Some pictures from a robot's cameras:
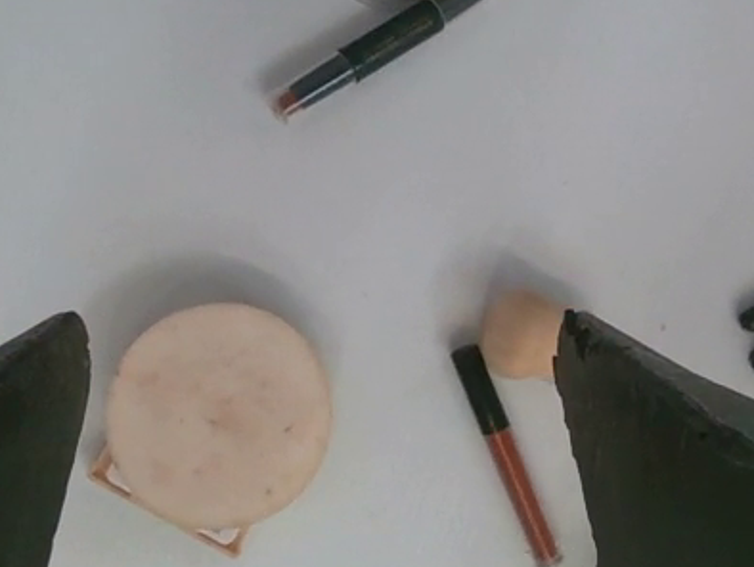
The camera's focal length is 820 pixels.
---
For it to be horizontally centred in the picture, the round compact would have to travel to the right.
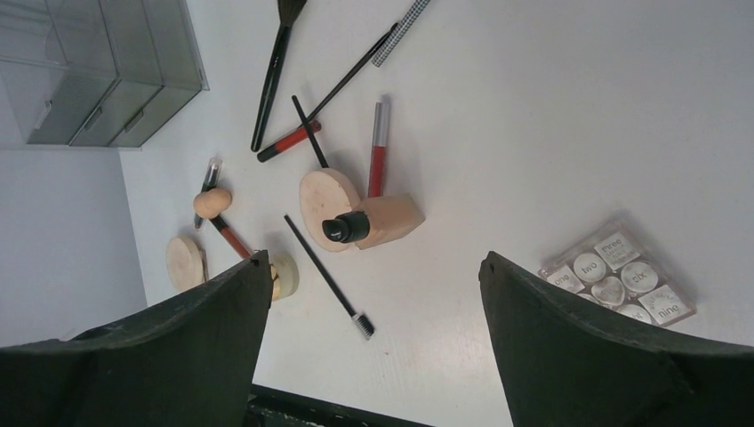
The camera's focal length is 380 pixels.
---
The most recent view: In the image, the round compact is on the right.
